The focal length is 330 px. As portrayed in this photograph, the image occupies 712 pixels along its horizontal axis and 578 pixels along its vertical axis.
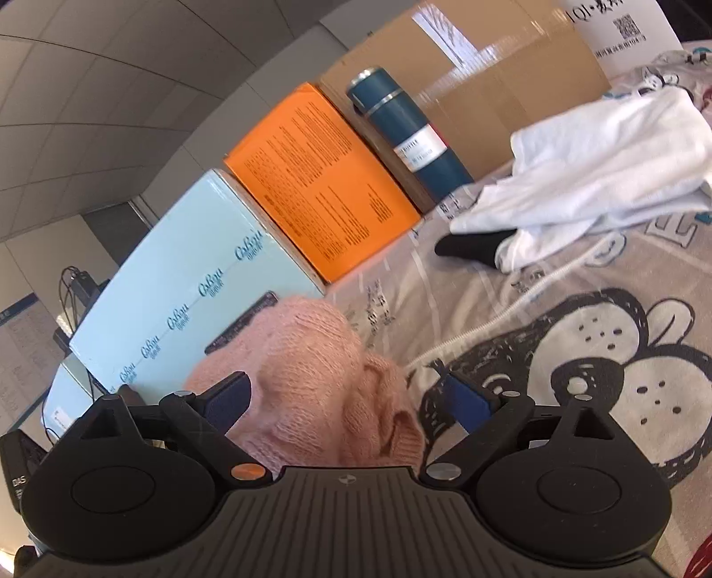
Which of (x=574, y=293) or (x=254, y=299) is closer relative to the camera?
(x=574, y=293)

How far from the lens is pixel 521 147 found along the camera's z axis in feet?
0.986

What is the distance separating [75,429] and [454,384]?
0.120 metres

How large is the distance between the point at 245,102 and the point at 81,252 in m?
2.604

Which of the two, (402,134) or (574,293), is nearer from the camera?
(574,293)

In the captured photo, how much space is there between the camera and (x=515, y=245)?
21.0cm

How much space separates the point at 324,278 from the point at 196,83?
335.2 centimetres

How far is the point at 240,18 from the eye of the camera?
2.091 metres

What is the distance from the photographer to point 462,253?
25.6cm

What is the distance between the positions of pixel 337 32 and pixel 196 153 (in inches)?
91.81

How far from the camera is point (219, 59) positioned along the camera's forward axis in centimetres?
253.0

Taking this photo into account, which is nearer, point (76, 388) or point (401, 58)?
point (401, 58)

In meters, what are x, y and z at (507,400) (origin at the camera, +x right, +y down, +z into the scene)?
(0.047, 0.031, 0.084)

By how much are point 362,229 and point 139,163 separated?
386.5 cm

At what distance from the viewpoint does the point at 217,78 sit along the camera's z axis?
288.1cm

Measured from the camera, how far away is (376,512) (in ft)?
0.154

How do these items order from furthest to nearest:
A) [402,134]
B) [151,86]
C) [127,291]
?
[151,86] > [127,291] > [402,134]

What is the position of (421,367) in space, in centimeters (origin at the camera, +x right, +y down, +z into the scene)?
(4.8, 4.5, 20.1)

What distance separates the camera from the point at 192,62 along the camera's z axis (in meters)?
2.246

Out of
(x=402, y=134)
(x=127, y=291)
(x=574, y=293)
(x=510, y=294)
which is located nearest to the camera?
(x=574, y=293)

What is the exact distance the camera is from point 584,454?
52 millimetres

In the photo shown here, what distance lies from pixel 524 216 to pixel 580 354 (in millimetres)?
126

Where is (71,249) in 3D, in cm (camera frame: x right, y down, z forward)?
(-273.4, -45.2, 246.8)
